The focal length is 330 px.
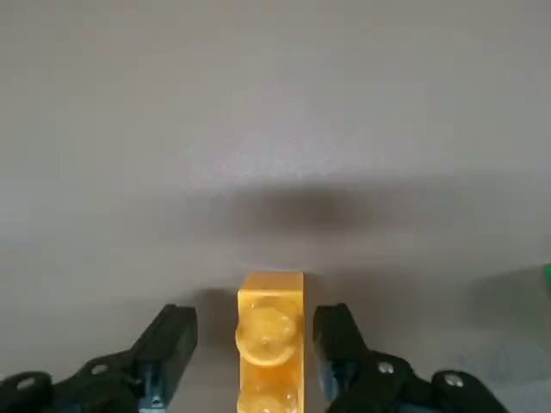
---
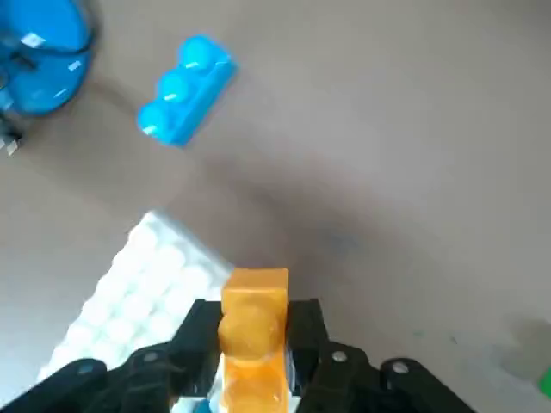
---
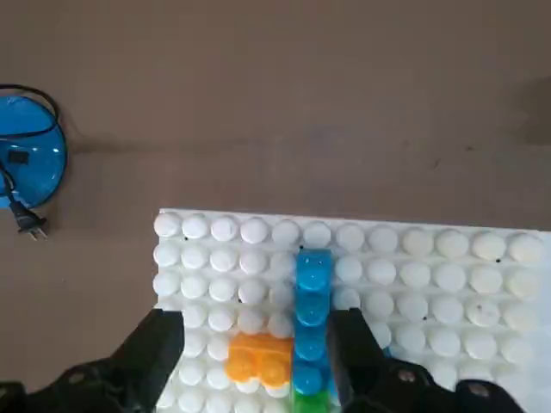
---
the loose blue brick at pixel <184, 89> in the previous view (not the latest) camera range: 0.276 metres
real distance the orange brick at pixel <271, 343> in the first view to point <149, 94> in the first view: 0.151 metres
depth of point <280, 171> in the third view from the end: 0.187 metres
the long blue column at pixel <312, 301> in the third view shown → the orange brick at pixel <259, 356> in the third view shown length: 0.077 metres
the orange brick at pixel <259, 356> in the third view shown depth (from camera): 0.316 metres
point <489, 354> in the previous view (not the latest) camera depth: 0.328 metres
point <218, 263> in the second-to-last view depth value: 0.333 metres
